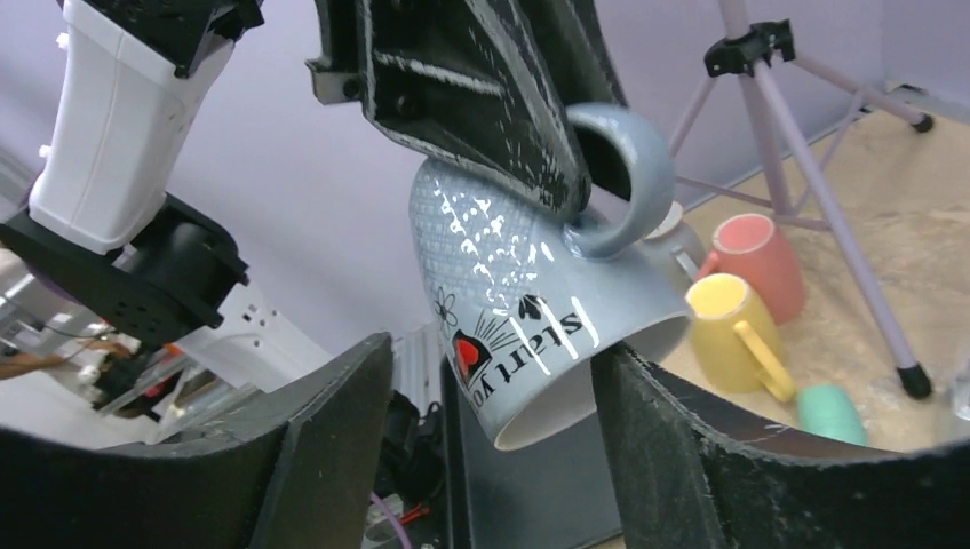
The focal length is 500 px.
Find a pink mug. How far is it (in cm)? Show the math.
Position in the image: (753, 254)
Edge pixels: (714, 237), (804, 289)
Size in pixels = √((804 - 714)² + (289 - 237)²) = 104 px
Real size ≈ 10.7 cm
Distance = focal length × real size / size in pixels = 500 × 10.7 / 104 = 51.4 cm
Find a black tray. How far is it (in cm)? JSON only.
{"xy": [530, 496], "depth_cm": 52.7}
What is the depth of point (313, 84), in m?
0.156
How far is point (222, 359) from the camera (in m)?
0.418
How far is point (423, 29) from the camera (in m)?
0.142
